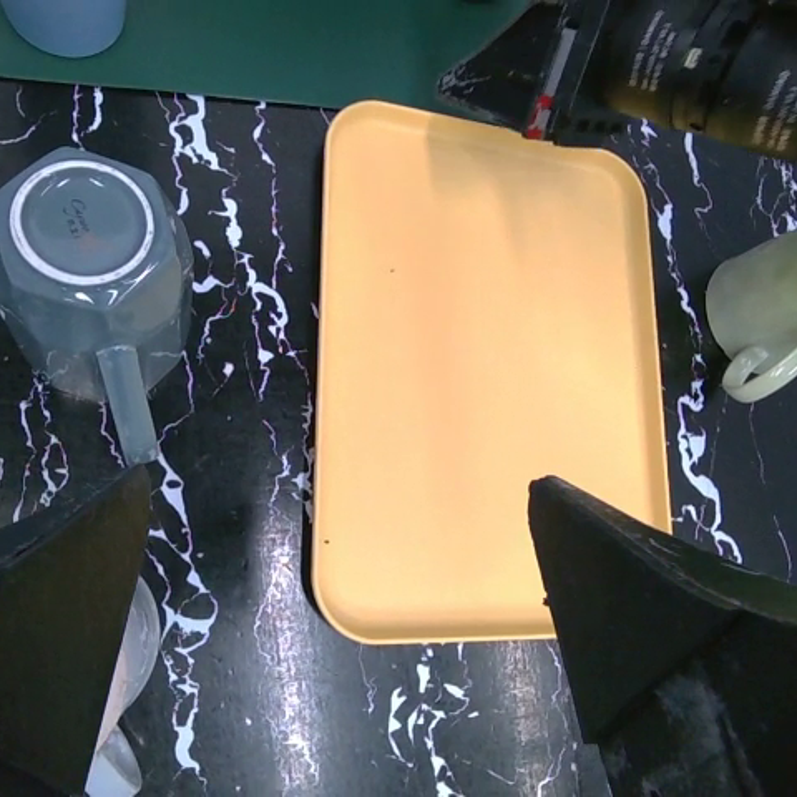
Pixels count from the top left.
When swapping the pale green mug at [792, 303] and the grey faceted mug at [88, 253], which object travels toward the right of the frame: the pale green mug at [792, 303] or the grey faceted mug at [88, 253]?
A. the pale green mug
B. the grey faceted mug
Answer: B.
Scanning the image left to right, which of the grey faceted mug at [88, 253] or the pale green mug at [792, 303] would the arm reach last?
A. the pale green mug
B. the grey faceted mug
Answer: A.
